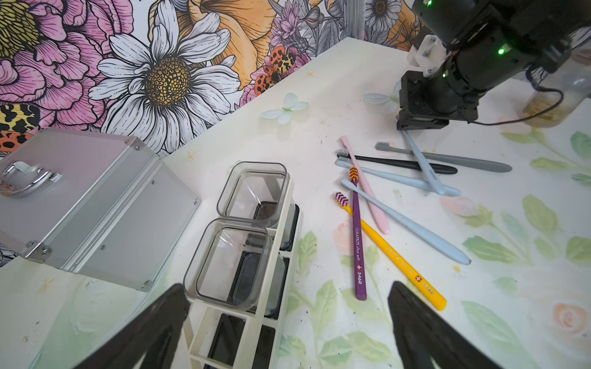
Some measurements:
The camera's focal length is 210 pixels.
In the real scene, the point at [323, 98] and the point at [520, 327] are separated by 18 inches, point to point.
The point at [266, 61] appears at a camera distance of 22 inches.
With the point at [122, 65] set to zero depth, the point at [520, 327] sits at -7 inches.
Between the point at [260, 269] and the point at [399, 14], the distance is 28 inches.
